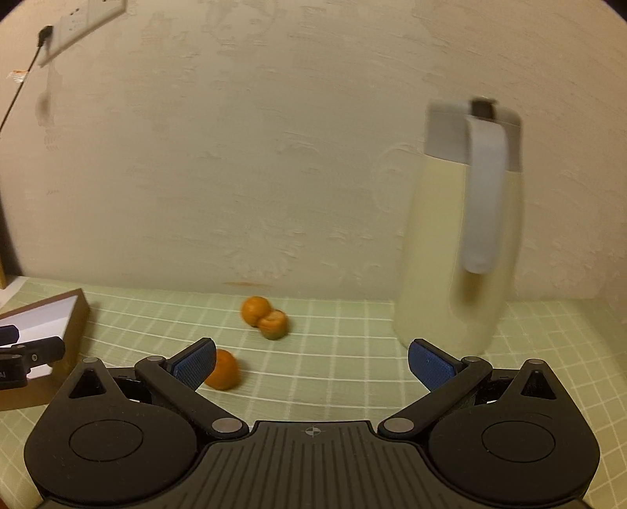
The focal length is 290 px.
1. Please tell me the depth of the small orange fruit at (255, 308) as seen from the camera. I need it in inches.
about 13.9 inches
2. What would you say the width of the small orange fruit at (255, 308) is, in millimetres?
about 39 millimetres
